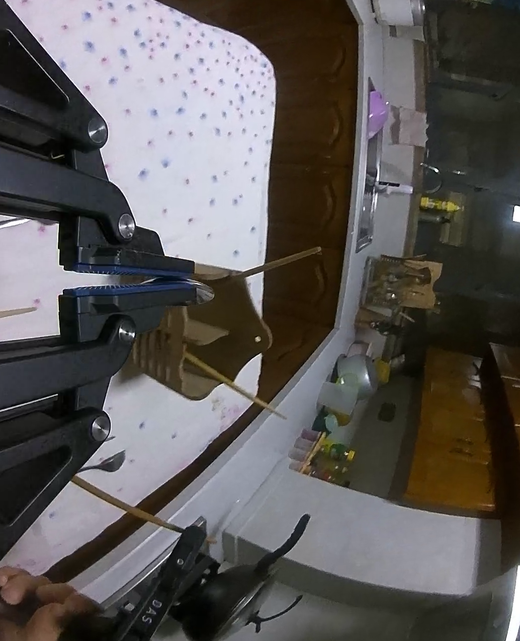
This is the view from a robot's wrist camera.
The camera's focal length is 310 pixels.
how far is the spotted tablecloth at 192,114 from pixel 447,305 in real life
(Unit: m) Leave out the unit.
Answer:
1.88
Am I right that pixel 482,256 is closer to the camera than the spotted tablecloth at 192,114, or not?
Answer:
No.
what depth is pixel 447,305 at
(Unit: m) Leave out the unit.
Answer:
1.71
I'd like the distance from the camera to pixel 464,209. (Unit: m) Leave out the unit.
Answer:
1.49
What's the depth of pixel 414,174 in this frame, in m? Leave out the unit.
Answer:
1.42
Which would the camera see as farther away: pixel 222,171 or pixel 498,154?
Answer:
pixel 498,154
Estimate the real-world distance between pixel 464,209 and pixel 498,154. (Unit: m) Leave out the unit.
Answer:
0.44
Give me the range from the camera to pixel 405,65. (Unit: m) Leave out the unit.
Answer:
1.18
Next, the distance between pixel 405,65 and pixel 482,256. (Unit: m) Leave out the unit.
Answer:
1.25
